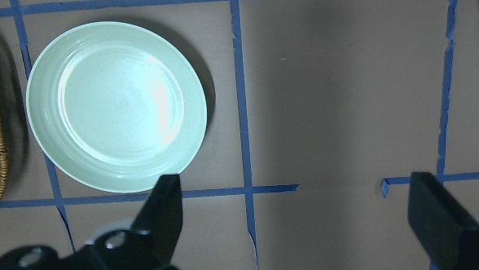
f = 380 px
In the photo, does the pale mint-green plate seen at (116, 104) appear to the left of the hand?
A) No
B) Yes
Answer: B)
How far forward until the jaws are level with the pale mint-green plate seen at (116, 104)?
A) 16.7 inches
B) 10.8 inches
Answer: B)
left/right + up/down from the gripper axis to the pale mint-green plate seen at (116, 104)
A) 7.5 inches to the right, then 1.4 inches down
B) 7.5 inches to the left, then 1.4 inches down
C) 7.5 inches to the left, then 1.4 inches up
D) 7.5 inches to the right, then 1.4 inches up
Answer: B)
